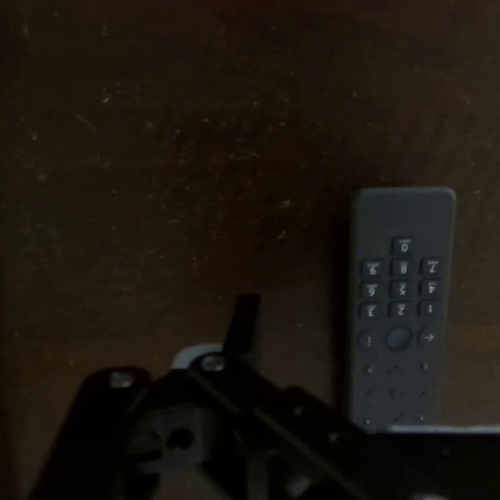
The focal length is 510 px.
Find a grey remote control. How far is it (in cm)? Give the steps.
Location: (403, 216)
Edge pixels: (349, 304), (444, 312)
Span in pixels = sqrt((444 - 349)**2 + (312 - 304)**2) = 95 px
True span ~ 4.3 cm
Distance from the camera = focal length * true span / span in pixels = 510 * 4.3 / 95 = 23.1 cm
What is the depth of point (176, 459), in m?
0.12
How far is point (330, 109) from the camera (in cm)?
22.9
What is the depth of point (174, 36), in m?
0.21
